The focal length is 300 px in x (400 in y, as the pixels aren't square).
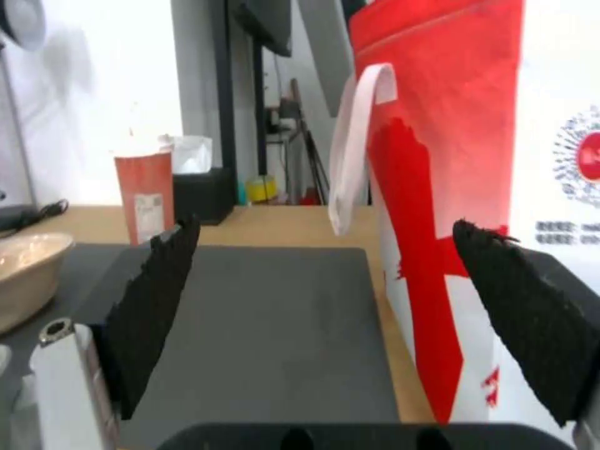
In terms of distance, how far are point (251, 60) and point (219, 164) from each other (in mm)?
516

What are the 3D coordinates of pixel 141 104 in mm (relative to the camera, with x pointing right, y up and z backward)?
(-464, 265, -884)

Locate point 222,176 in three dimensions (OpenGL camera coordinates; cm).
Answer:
(-20.2, 9.5, -79.2)

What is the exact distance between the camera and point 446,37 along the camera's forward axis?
20.0 centimetres

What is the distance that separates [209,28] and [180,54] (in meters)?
0.214

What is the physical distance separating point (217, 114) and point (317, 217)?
56.1cm

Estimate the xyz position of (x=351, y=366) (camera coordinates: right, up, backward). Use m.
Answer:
(0.061, -0.127, -0.360)

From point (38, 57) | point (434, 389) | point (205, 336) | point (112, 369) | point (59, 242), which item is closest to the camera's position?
point (112, 369)

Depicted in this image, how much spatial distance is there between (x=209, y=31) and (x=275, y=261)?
76.1cm

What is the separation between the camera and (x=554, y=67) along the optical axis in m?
0.184

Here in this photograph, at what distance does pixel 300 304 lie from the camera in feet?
1.531

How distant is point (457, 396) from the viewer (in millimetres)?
236

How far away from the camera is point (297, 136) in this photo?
103.96 inches

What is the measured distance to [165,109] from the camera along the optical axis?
0.884 meters

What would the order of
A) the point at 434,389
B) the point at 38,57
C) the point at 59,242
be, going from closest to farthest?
the point at 434,389, the point at 59,242, the point at 38,57

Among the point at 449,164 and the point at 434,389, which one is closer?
the point at 449,164

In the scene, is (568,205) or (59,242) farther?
(59,242)

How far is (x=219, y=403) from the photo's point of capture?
31.6 centimetres

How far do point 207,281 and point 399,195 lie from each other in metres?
0.371

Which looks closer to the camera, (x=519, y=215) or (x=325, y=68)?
(x=519, y=215)

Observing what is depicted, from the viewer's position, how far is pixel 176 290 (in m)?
0.103

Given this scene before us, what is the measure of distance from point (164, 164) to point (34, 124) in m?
0.808

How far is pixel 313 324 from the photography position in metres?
0.424
